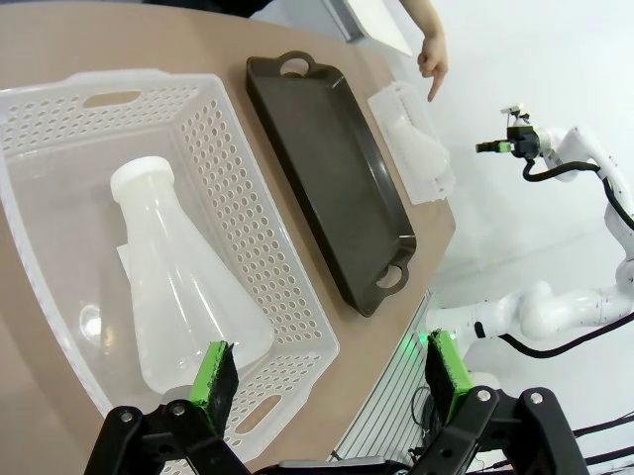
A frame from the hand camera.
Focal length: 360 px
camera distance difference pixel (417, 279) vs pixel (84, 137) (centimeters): 47.3
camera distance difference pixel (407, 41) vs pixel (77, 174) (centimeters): 129.8
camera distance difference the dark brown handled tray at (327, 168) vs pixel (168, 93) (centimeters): 27.3
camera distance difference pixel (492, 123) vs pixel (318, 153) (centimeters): 97.1
